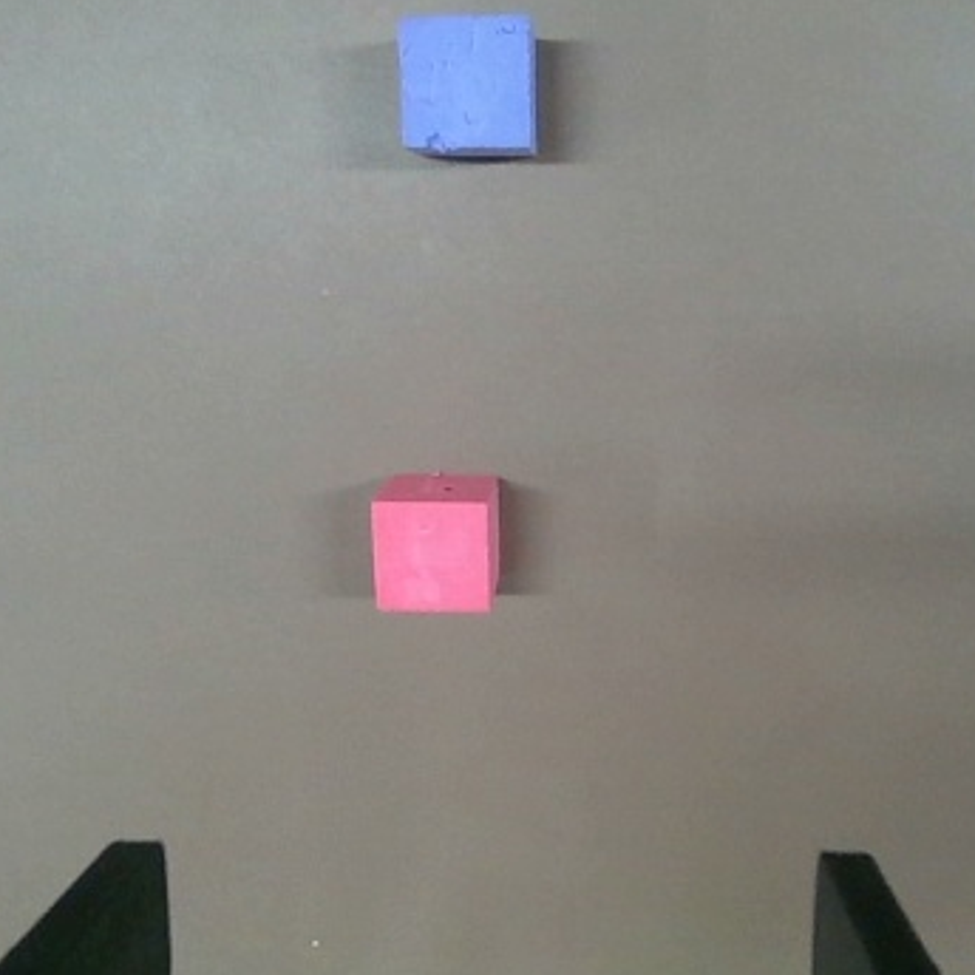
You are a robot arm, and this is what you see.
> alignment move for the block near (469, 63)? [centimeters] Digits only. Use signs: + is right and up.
(-3.3, +23.4)
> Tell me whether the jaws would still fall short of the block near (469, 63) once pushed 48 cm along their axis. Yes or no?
No
